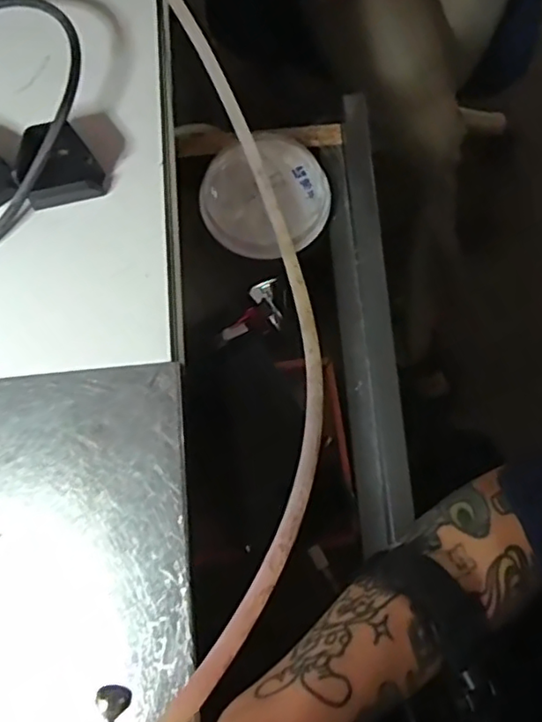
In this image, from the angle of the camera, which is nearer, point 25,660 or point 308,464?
point 308,464

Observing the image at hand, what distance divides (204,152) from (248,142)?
0.10 meters

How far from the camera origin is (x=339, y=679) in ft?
0.81

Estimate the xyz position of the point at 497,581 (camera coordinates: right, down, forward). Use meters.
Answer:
(0.110, 0.106, 0.299)

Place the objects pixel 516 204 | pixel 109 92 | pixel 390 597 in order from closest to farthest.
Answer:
pixel 390 597, pixel 109 92, pixel 516 204

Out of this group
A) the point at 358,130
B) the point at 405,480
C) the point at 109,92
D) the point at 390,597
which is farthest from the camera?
the point at 358,130

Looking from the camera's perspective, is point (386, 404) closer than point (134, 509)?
No

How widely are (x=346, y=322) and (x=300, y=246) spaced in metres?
0.06

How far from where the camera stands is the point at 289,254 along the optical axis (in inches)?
12.59

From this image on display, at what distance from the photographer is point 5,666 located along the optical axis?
0.33 meters

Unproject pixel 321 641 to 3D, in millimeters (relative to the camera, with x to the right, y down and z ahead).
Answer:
(22, 119, 269)

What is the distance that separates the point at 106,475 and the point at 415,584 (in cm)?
14.6

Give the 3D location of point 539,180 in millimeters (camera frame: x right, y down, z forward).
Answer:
(519, -349, 1169)

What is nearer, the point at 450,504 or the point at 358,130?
the point at 450,504

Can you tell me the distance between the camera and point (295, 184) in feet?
1.37

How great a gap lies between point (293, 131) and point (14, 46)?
18.1 cm

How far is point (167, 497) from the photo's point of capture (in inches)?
10.95

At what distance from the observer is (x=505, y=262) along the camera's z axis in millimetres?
984

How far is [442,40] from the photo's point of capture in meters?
0.63

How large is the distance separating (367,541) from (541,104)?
41.74 inches

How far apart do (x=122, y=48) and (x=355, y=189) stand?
167 millimetres

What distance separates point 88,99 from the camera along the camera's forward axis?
32.1cm

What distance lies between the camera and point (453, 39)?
645 millimetres
